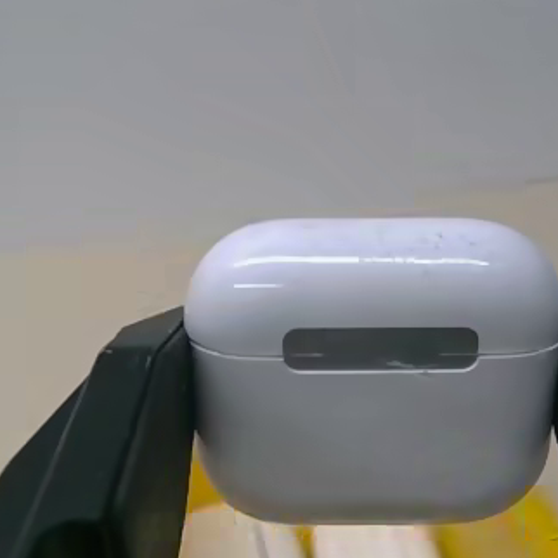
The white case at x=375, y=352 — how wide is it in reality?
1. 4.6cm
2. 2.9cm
1
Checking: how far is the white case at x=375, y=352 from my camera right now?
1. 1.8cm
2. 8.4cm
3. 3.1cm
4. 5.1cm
2
